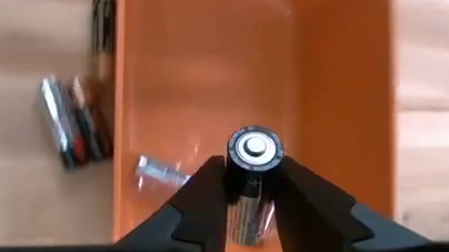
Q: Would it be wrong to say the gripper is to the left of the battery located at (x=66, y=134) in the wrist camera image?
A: Yes.
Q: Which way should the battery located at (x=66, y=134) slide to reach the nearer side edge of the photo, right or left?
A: Left.
